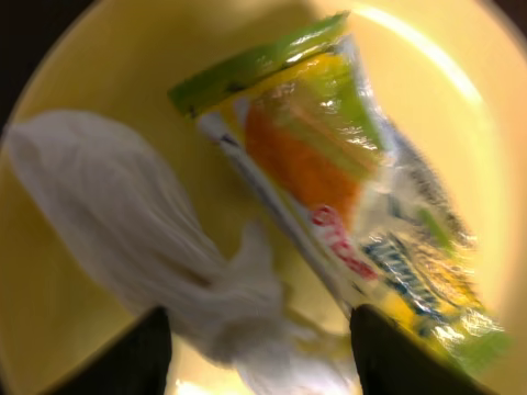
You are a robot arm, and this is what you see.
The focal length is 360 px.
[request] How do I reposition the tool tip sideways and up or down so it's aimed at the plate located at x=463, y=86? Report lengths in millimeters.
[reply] Right: 74 mm, up: 53 mm.
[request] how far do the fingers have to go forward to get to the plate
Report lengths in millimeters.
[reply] Around 59 mm.
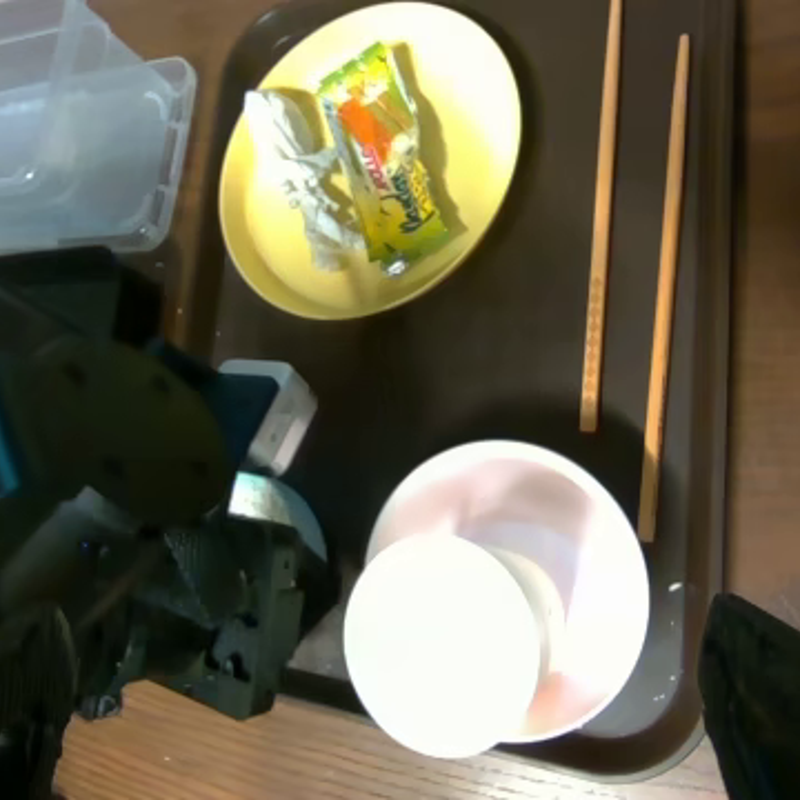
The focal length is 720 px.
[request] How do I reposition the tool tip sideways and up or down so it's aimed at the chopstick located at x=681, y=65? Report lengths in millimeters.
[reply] Right: 144 mm, up: 73 mm.
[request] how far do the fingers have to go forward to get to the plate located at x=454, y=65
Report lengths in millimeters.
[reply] Around 354 mm.
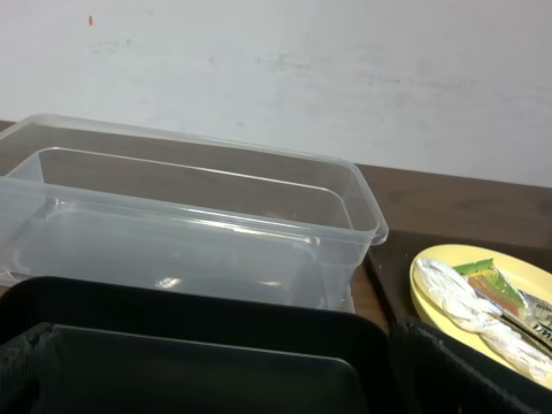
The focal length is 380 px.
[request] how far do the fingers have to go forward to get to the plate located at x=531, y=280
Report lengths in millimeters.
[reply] Around 237 mm.
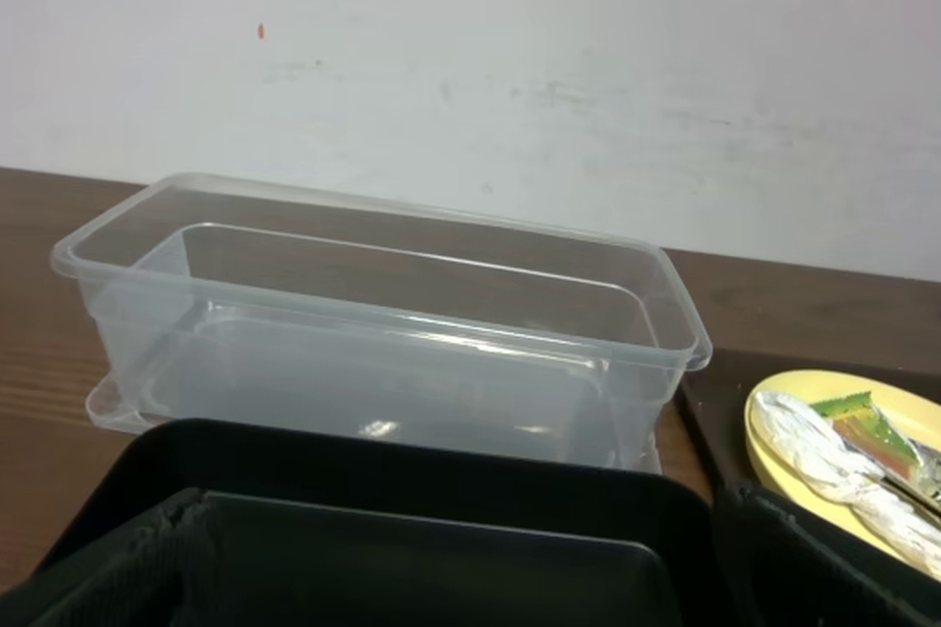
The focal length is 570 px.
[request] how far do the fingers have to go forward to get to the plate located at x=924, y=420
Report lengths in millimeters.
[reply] Around 240 mm.
